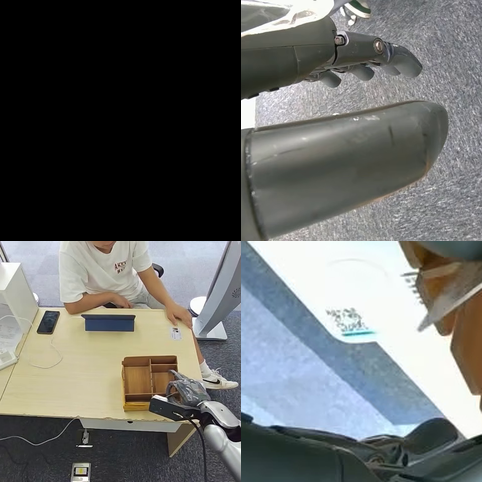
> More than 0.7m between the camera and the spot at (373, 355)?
Yes
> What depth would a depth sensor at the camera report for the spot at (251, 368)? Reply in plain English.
That's 1.94m.
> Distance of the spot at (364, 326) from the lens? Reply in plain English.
The camera is 0.29m from the spot at (364, 326).
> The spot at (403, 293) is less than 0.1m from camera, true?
No
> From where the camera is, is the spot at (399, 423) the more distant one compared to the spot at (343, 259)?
Yes
